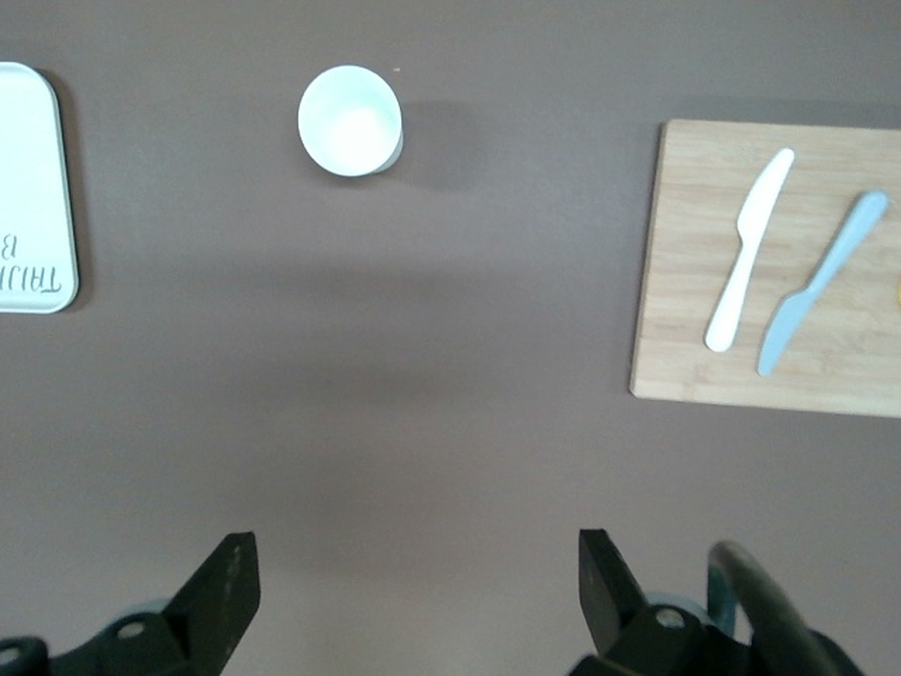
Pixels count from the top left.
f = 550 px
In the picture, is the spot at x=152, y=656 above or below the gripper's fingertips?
The spot at x=152, y=656 appears below the gripper's fingertips in the picture.

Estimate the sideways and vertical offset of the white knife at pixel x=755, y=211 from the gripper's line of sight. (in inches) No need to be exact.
The move is 10 inches to the right and 5 inches up.

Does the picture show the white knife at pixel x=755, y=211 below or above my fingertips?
In the picture, the white knife at pixel x=755, y=211 is above the fingertips.

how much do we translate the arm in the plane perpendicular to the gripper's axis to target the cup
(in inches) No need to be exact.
3 inches to the left and 9 inches up.

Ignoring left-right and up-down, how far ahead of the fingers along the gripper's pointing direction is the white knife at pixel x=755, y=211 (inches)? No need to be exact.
Approximately 12 inches.

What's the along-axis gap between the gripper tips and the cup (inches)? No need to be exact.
About 13 inches, forward only.

